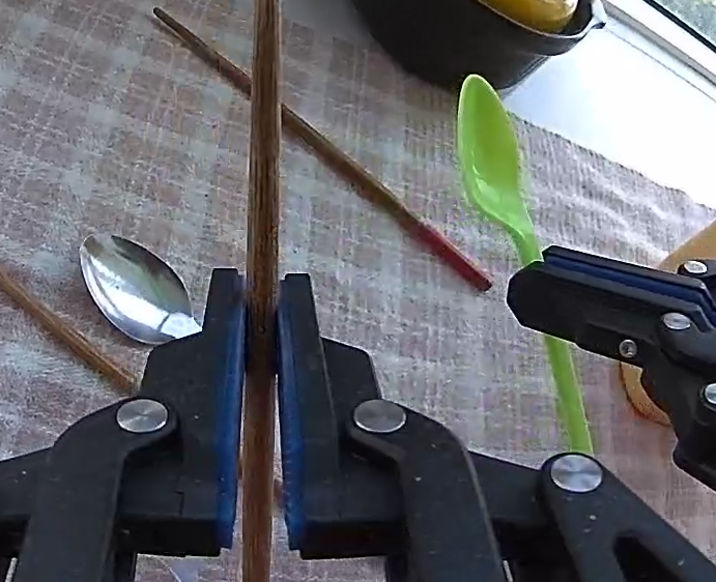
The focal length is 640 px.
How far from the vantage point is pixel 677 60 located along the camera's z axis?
2.103 feet

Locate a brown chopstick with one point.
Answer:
(264, 180)

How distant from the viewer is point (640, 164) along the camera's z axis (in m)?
0.48

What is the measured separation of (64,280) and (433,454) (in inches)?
7.36

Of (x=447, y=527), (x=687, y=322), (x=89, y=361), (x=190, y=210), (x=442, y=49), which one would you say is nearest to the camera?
(x=447, y=527)

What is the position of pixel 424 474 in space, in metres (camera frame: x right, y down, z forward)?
(0.009, 0.023, 0.078)

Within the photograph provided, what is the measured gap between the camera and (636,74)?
1.865 ft

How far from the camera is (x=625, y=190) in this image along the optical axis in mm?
446

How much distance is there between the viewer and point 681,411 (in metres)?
0.12

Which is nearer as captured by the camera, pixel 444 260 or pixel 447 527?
pixel 447 527

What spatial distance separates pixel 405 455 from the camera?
81mm

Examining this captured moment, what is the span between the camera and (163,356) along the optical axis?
0.10m

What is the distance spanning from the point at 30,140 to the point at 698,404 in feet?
0.82

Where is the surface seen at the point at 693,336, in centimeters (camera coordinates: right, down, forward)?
(7.9, 1.5, 13.6)

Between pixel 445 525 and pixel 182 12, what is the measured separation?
30.8 cm

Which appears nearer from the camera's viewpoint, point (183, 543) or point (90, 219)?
point (183, 543)

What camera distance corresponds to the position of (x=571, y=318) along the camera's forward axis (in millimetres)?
165

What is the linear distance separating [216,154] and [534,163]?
21.7 centimetres
